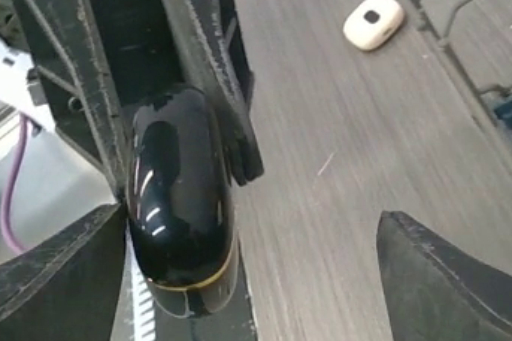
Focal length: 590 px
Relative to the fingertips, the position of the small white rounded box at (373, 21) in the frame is higher.
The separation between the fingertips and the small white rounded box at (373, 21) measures 40.9 cm.
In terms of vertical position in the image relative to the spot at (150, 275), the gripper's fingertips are further up.
